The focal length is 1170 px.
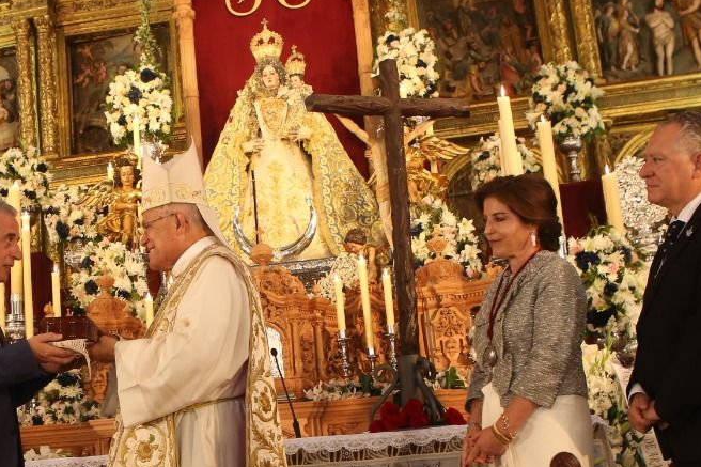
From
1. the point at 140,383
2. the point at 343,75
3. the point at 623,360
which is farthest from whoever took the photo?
the point at 343,75

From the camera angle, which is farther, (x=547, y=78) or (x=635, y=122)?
(x=635, y=122)

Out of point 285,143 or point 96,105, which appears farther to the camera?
point 96,105

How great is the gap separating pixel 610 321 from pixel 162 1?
19.9ft

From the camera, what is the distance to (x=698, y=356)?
10.5 feet

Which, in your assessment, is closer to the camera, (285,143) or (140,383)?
(140,383)

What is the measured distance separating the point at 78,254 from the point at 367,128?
263 centimetres

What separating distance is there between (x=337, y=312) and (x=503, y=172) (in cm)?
107

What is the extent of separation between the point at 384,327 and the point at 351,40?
3.29 metres

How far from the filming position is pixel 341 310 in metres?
5.46

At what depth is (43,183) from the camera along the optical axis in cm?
813

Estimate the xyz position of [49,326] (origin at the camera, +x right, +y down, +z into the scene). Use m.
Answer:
(-1.00, 0.30, 3.80)

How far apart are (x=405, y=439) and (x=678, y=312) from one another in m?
0.97

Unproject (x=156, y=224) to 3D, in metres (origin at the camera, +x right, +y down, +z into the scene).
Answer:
(-0.56, -0.03, 3.34)

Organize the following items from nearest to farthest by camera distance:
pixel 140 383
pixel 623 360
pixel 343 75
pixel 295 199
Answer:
pixel 140 383 < pixel 623 360 < pixel 295 199 < pixel 343 75

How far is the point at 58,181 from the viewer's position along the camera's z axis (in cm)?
977

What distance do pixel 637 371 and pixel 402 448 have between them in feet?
2.71

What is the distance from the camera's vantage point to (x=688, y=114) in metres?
3.59

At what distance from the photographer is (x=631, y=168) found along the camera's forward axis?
30.7ft

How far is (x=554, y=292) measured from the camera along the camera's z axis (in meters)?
3.25

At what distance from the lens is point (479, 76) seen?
10.3m

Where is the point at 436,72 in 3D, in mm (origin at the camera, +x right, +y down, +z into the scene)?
(639, -1236, 9452)

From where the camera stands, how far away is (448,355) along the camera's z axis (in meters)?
6.56
